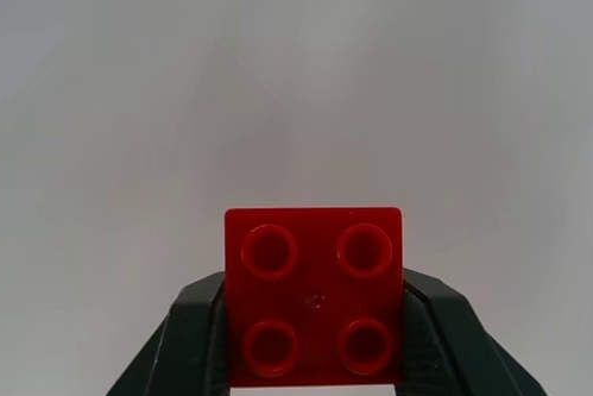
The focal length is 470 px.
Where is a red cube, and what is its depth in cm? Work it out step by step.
Pixel: (314, 275)
Edge pixels: (225, 297), (402, 296)
Span in the image = sqrt((402 - 225)^2 + (297 - 296)^2) = 177 px
True span: about 3.1 cm
Depth = focal length * true span / span in the image = 470 * 3.1 / 177 = 8.2 cm
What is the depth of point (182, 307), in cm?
7.5
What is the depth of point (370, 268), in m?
0.083
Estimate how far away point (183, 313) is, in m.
0.074
